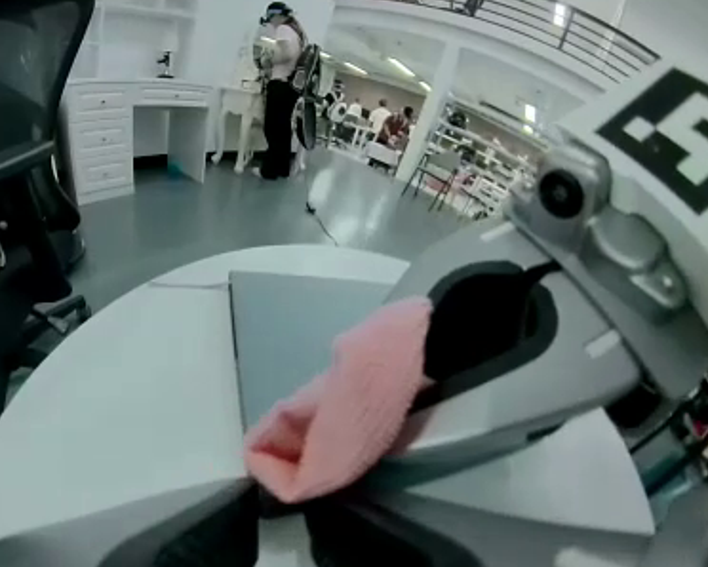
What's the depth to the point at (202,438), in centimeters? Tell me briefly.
The z-distance from the camera to the point at (202,438) is 9.8 cm.
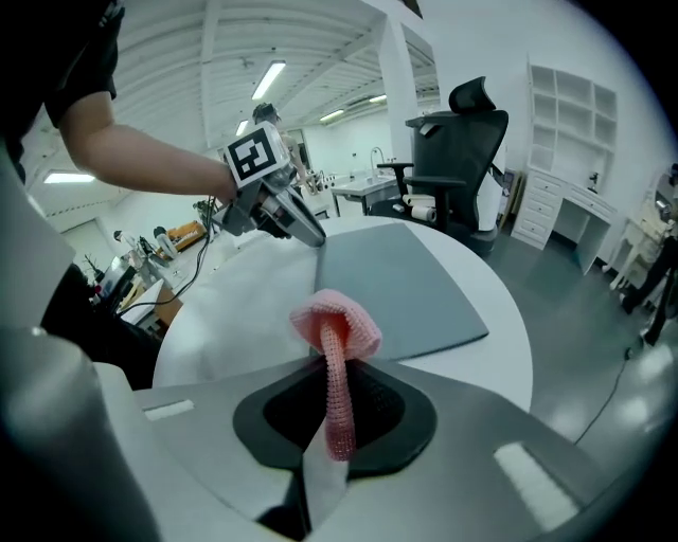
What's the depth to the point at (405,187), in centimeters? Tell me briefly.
The z-distance from the camera to the point at (405,187) is 101.9 cm.
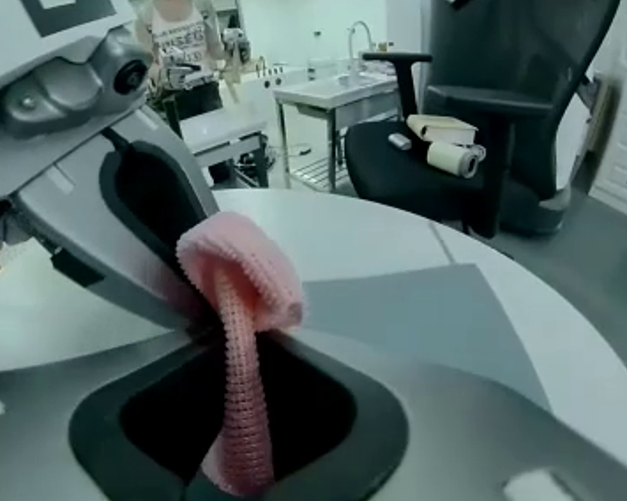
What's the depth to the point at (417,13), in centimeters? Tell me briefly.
The z-distance from the camera to the point at (417,13) is 116.9 cm.
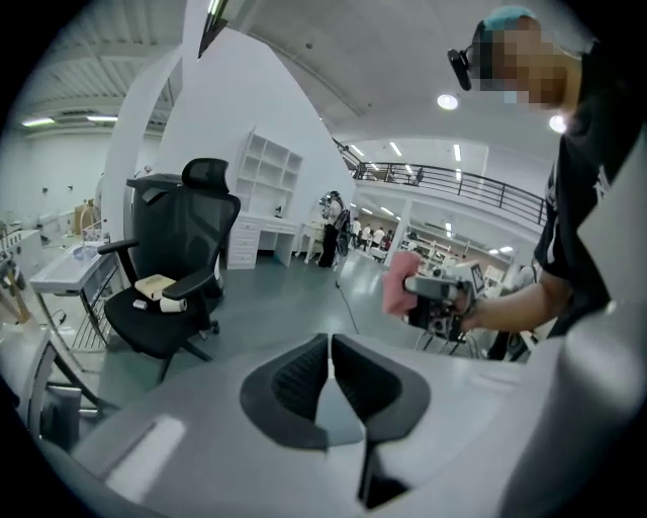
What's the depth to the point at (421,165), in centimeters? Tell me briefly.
The z-distance from the camera to the point at (421,165) is 455.3 cm.
